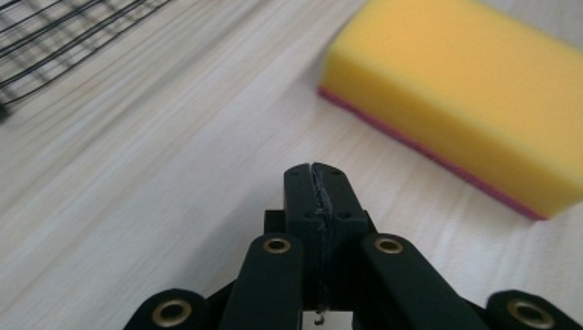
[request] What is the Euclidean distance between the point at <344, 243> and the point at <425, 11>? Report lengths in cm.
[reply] ~12.6 centimetres
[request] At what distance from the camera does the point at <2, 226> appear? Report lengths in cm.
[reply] ~11.7 centimetres
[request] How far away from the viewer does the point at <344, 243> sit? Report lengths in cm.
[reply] ~7.8 centimetres
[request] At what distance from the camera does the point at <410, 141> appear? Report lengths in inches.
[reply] ~6.0 inches
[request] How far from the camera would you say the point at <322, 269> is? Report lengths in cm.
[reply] ~7.8 centimetres
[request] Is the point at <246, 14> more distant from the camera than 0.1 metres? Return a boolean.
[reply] true
